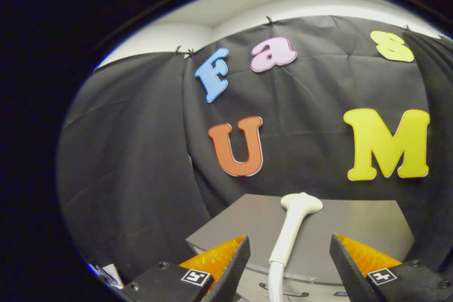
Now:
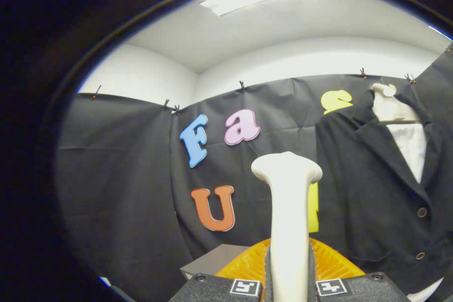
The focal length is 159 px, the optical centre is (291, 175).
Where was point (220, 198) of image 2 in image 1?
[244, 133]
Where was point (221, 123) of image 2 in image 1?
[245, 52]
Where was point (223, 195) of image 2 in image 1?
[248, 129]
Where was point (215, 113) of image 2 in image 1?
[237, 45]
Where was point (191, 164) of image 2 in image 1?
[209, 99]
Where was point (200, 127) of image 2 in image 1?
[219, 60]
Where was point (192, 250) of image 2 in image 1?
[209, 205]
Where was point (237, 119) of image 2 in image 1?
[267, 47]
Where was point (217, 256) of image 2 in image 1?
[239, 209]
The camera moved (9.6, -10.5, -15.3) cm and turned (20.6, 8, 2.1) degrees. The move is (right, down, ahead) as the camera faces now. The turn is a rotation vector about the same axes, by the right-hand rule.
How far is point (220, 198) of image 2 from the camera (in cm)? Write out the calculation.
Same point in image 1: (244, 133)
Lens distortion: too large to triangulate
Depth ≈ 80.1 cm
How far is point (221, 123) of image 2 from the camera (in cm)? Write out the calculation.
Same point in image 1: (245, 52)
Lens distortion: too large to triangulate
Depth ≈ 81.7 cm
